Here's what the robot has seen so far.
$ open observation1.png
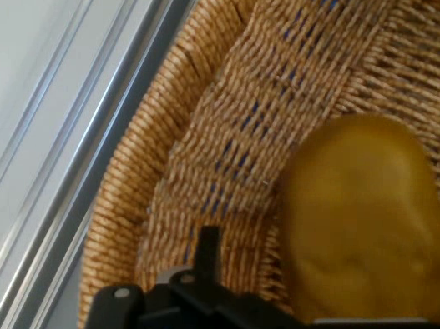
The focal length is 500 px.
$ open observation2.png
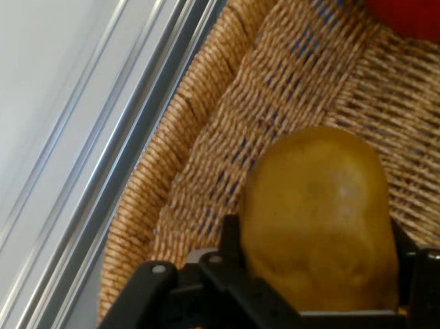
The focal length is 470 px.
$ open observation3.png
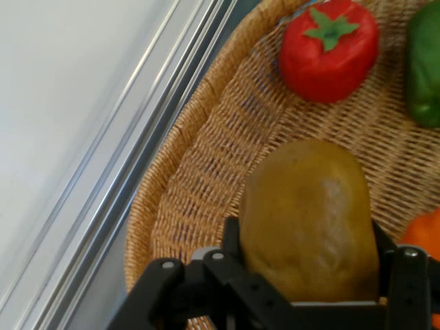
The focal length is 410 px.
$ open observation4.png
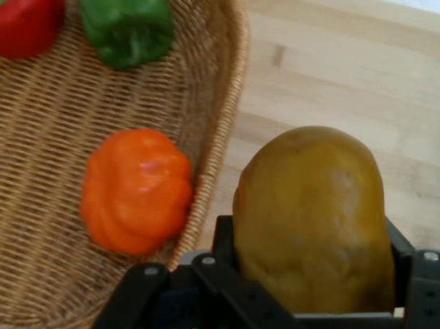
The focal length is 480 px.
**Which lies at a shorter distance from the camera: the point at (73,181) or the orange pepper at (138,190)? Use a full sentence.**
Between the point at (73,181) and the orange pepper at (138,190), the one more in the foreground is the orange pepper at (138,190).

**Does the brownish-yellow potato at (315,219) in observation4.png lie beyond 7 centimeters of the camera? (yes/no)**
Yes.

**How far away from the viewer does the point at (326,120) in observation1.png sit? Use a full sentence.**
The distance between the lens and the point at (326,120) in observation1.png is 22.4 centimeters.

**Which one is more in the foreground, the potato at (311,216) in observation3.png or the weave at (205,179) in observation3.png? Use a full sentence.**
From the camera's viewpoint, the closer of the potato at (311,216) in observation3.png and the weave at (205,179) in observation3.png is the potato.

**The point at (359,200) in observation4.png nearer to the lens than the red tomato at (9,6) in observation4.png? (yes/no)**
Yes.

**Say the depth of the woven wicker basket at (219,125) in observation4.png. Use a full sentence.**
The woven wicker basket at (219,125) in observation4.png lies at roughly 30.1 centimeters from the camera.

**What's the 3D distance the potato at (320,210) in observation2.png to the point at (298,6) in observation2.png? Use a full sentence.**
The Euclidean distance from the potato at (320,210) in observation2.png to the point at (298,6) in observation2.png measures 12.7 centimeters.

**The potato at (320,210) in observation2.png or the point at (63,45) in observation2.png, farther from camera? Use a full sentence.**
Of the potato at (320,210) in observation2.png and the point at (63,45) in observation2.png, the one farther from the camera is the point at (63,45) in observation2.png.

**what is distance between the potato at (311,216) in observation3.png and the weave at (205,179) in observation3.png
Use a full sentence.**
The real-world distance between the potato at (311,216) in observation3.png and the weave at (205,179) in observation3.png is approximately 20.8 centimeters.

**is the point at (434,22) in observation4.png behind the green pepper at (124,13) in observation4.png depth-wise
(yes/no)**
Yes.

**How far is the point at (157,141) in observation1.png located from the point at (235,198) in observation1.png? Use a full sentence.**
A straight line from the point at (157,141) in observation1.png to the point at (235,198) in observation1.png would be 5.3 centimeters long.

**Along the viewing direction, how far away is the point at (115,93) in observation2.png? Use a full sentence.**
Along the camera's viewing axis, the point at (115,93) in observation2.png is 33.1 centimeters out.

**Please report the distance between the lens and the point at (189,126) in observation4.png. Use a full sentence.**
In camera coordinates, the point at (189,126) in observation4.png has a depth of 37.2 centimeters.

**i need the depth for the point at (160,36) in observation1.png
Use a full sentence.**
The z-distance from the camera to the point at (160,36) in observation1.png is 31.2 centimeters.

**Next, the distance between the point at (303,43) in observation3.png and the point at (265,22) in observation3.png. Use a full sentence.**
As the crow flies, the point at (303,43) in observation3.png to the point at (265,22) in observation3.png is 4.6 centimeters.

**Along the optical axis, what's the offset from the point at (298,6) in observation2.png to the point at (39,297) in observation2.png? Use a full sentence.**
The camera's distance to the point at (39,297) in observation2.png is greater than its distance to the point at (298,6) in observation2.png by 9.0 centimeters.

